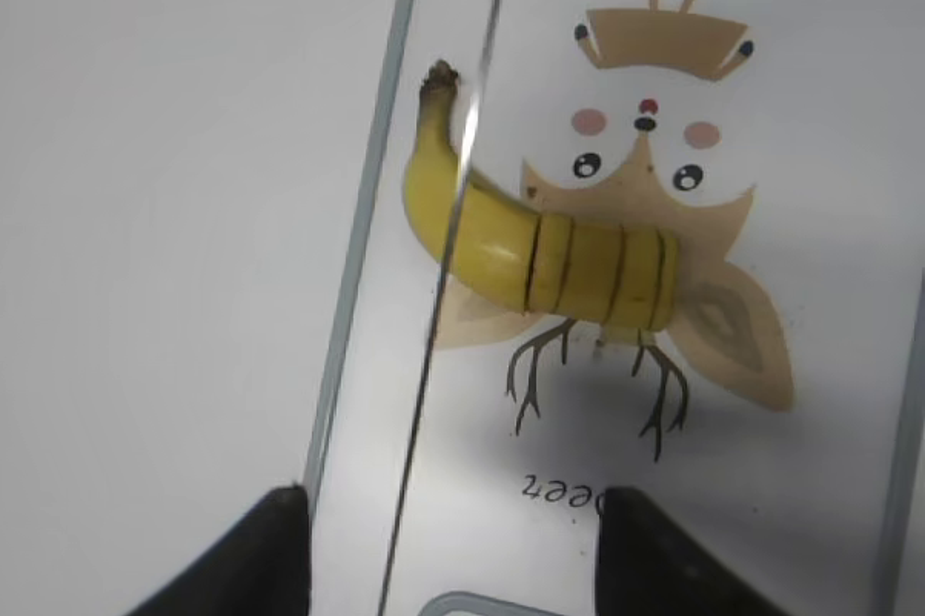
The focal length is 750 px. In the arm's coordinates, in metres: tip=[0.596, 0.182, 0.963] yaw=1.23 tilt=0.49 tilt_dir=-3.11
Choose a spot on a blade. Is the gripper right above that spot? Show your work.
Blade: at (472, 120)
Spot straight below the gripper: (532, 471)
Offset right in the image ≈ -0.025 m
Offset up in the image ≈ 0.145 m
Image right, in the arm's axes = (cos(yaw), sin(yaw)) = (cos(1.23), sin(1.23)) = (0.334, 0.942)
Image up, in the arm's axes = (-sin(yaw), cos(yaw)) = (-0.942, 0.334)
Move = offset right × image right + offset up × image up = -0.025 × (0.334, 0.942) + 0.145 × (-0.942, 0.334) = (-0.145, 0.025) m
Target = tip + move = (0.596, 0.182) + (-0.145, 0.025) = (0.451, 0.207) m
Distance to move = √((-0.145)² + 0.025²) = 0.147 m
Lined up (within 0.02 m)? 0.147 ≥ 0.02, so no
